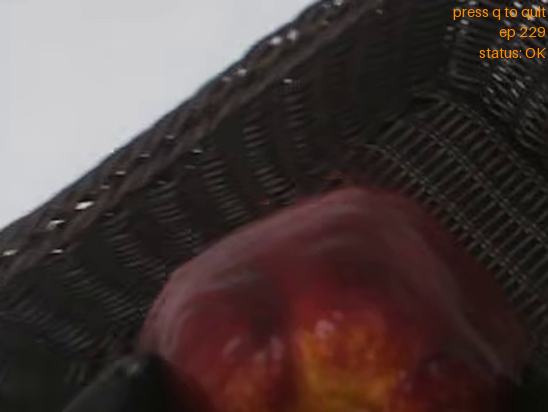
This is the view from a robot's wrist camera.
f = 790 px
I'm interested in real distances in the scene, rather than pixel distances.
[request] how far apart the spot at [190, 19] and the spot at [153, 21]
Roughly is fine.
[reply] Taking depth into account, the spot at [190, 19] and the spot at [153, 21] are 17 millimeters apart.
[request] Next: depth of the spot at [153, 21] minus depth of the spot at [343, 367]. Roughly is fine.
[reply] How much farther the spot at [153, 21] is than the spot at [343, 367] from the camera: 257 millimeters.
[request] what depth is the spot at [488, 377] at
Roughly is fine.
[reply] Looking through the camera, the spot at [488, 377] is about 109 millimeters away.
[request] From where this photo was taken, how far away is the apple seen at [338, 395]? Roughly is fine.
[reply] The apple seen at [338, 395] has a depth from the camera of 102 millimeters.
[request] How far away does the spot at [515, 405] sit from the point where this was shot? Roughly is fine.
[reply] In camera coordinates, the spot at [515, 405] has a depth of 113 millimeters.
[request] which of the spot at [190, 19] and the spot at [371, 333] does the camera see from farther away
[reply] Comparing the spot at [371, 333] and the spot at [190, 19], the more distant object is the spot at [190, 19].
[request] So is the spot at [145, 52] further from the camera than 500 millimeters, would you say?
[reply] No
